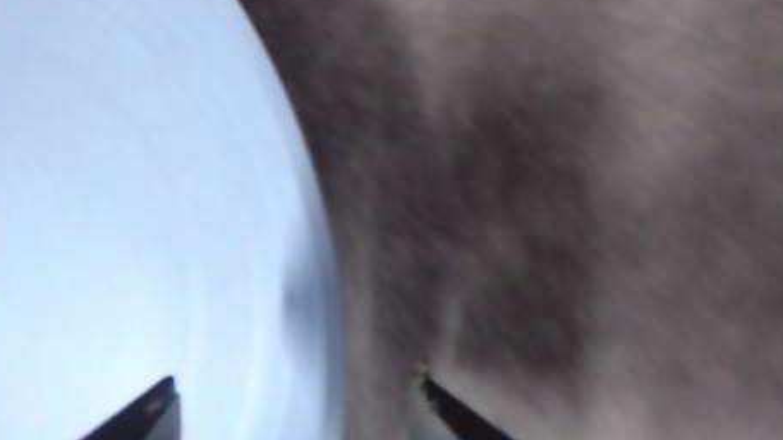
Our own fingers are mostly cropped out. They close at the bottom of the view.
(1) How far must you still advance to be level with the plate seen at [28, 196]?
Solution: 0.061 metres
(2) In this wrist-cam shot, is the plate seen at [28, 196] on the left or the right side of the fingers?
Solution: left
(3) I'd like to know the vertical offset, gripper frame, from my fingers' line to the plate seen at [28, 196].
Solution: 0.020 metres up
